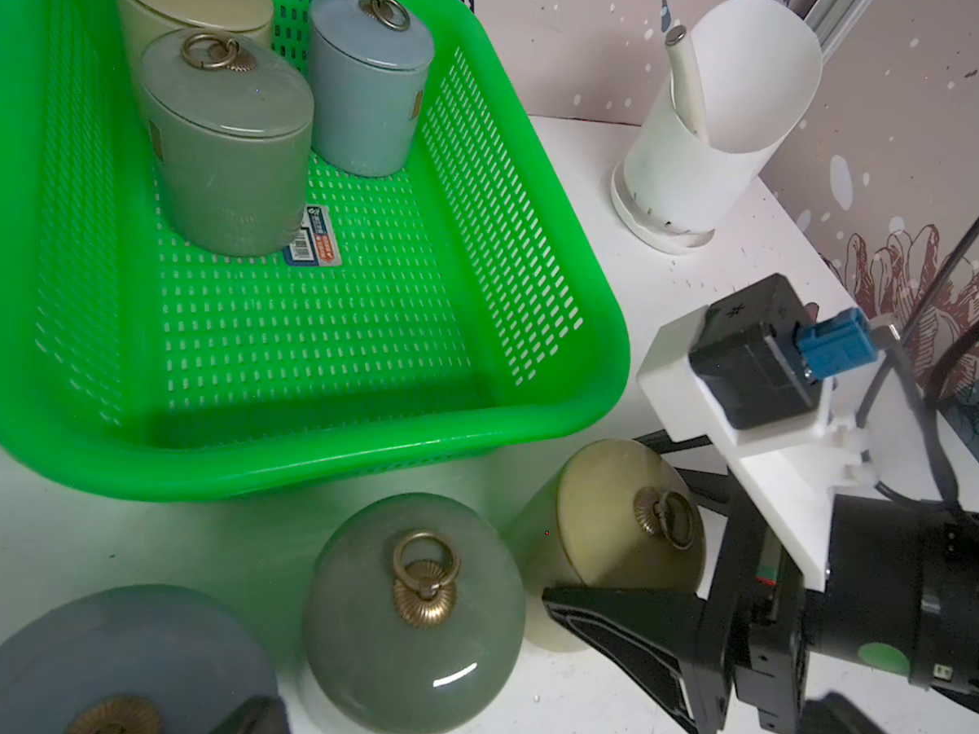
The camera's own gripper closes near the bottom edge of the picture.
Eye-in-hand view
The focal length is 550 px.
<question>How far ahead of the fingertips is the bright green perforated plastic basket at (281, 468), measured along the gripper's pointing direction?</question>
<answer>3.8 in</answer>
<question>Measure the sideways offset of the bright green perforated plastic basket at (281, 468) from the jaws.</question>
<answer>left: 3.6 in</answer>
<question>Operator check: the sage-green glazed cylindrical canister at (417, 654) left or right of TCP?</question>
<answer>left</answer>
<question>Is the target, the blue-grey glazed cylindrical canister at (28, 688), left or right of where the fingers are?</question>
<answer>left</answer>
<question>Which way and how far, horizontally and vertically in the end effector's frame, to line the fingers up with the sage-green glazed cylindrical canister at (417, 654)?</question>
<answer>left: 1.7 in, down: 2.5 in</answer>
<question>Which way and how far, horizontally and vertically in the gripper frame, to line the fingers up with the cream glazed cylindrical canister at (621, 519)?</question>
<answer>right: 1.3 in, down: 2.4 in</answer>
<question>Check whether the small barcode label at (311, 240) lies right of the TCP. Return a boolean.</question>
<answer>false</answer>
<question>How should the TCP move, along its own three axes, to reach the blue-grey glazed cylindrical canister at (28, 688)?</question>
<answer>left: 5.3 in, down: 1.4 in, forward: 1.3 in</answer>
